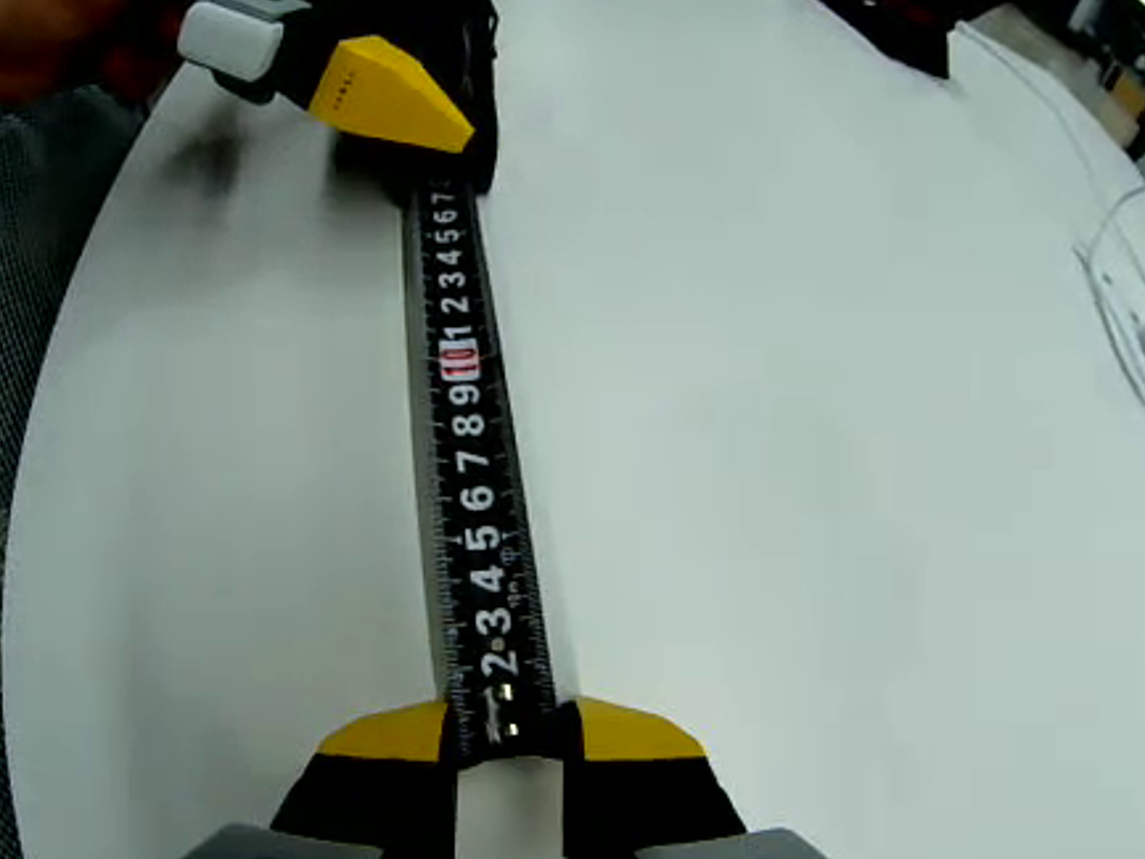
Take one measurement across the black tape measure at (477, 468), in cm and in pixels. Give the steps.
Physical span: about 2.1 cm
Opposite edges: (424, 477), (516, 463)
Apparent span = sqrt((516 - 424)^2 + (477 - 463)^2) = 93 px
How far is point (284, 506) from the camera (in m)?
0.15
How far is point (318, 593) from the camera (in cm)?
13.6
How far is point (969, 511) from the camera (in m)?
0.14
